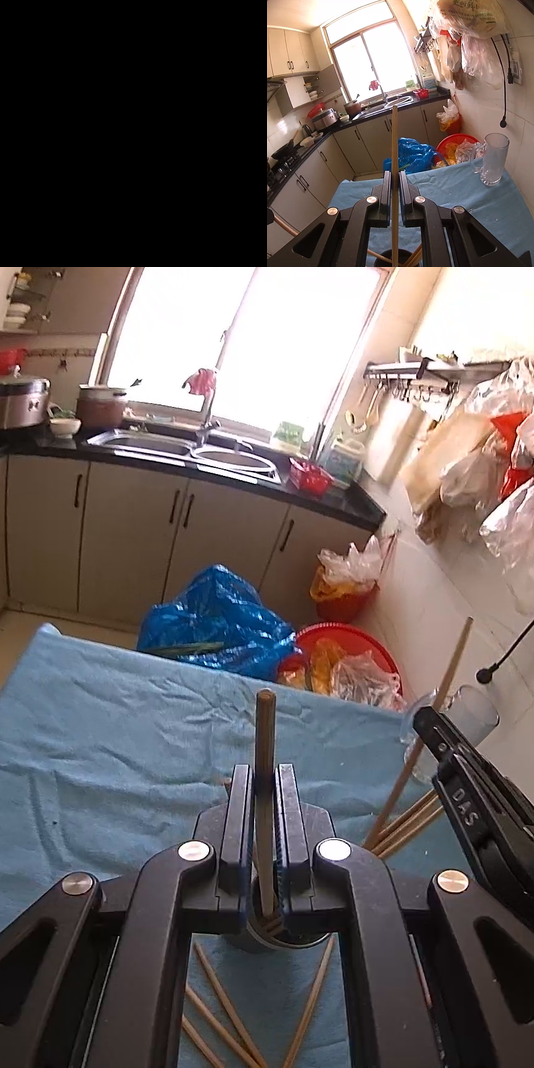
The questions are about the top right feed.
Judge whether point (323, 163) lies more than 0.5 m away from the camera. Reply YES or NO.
YES
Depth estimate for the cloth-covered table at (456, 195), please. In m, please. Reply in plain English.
About 0.33 m from the camera.
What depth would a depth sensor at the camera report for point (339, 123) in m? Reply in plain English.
Maybe 1.51 m.
